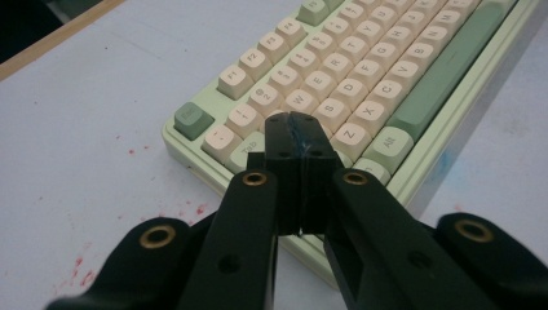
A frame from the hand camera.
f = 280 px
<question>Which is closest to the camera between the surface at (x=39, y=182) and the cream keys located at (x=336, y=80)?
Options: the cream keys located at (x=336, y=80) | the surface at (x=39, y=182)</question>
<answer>the cream keys located at (x=336, y=80)</answer>
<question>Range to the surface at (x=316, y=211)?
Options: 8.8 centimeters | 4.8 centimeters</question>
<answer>8.8 centimeters</answer>
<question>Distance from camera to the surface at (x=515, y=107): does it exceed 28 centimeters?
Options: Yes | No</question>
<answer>No</answer>
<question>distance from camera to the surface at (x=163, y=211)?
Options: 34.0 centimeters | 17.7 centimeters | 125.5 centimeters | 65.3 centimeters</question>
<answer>17.7 centimeters</answer>
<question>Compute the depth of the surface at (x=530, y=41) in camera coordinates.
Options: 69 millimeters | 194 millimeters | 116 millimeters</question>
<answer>194 millimeters</answer>
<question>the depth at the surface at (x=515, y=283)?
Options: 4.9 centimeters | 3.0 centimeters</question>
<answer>4.9 centimeters</answer>
